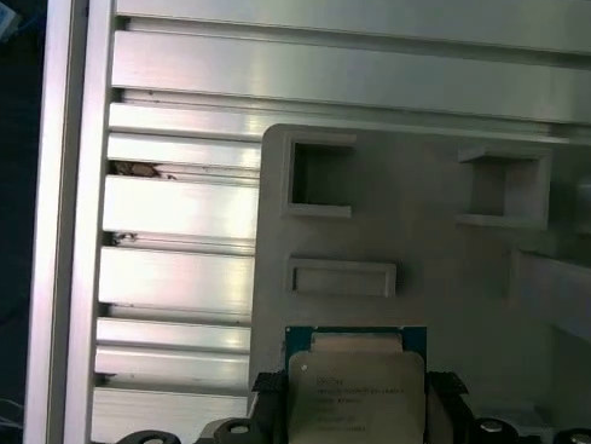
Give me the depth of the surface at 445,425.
Seen from the camera, the surface at 445,425 lies at a depth of 12.0 centimeters.
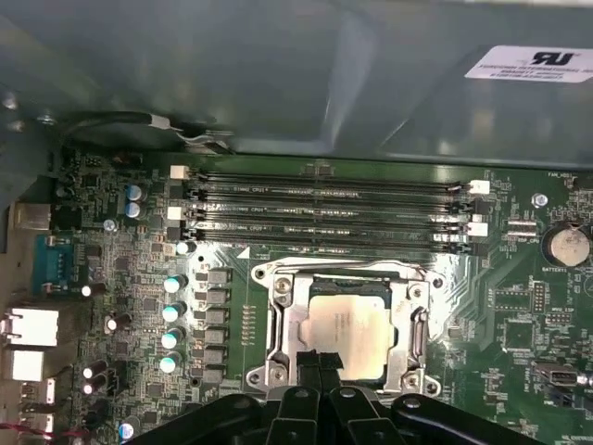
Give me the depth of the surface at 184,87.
Seen from the camera, the surface at 184,87 lies at a depth of 12.1 centimeters.
